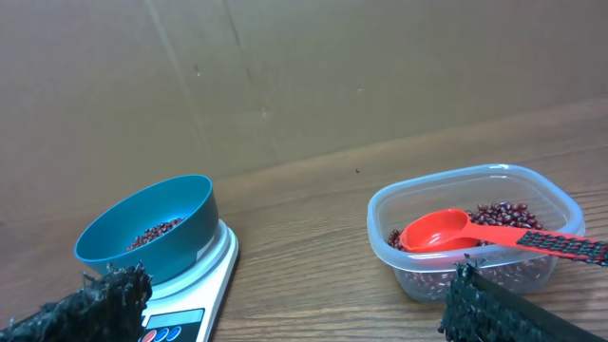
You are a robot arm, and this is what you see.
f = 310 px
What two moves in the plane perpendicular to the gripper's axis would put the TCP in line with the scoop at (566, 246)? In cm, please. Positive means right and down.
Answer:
16.3, 5.0
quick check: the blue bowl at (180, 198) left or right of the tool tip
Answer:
left
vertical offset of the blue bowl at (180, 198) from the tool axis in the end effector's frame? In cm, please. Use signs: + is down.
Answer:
15.4
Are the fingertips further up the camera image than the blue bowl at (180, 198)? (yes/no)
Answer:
no
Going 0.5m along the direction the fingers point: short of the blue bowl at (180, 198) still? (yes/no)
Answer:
no
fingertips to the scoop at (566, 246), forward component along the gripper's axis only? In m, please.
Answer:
0.081
